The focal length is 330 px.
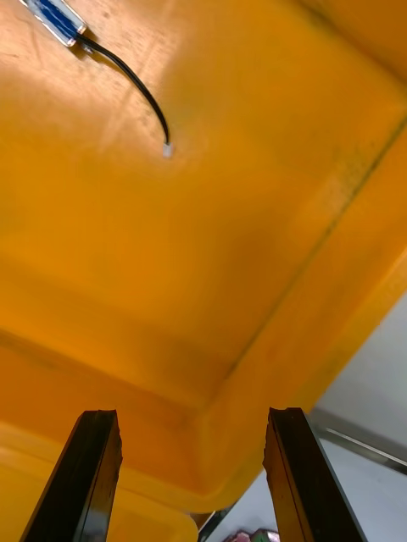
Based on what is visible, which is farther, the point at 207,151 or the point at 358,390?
the point at 358,390

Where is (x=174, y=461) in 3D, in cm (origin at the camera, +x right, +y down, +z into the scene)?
(-1.4, 13.1, 21.9)

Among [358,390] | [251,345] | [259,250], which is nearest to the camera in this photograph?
[259,250]

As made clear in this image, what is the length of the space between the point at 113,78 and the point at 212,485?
25.4 centimetres

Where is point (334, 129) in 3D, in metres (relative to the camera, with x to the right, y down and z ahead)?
(0.085, -0.082, 0.203)

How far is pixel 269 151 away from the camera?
205 millimetres

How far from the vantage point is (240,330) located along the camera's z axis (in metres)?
0.244

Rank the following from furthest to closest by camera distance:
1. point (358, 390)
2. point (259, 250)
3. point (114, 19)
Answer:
point (358, 390) > point (259, 250) > point (114, 19)

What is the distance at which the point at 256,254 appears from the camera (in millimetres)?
226

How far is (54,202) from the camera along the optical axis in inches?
8.25

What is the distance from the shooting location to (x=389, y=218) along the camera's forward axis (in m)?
0.179

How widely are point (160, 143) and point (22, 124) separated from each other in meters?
0.081

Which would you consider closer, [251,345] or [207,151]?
[207,151]

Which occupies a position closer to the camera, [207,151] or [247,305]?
[207,151]

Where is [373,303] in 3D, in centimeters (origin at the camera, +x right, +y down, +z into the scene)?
(9.0, 2.1, 16.8)

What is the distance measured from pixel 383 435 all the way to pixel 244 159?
0.262m

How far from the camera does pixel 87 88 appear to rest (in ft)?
0.623

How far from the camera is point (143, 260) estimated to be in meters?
0.224

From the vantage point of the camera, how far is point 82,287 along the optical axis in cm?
22.8

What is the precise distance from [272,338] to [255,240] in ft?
0.223

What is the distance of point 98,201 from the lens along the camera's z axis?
210 millimetres

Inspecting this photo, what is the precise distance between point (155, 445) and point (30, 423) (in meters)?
0.081

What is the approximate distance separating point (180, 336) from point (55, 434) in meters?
0.099
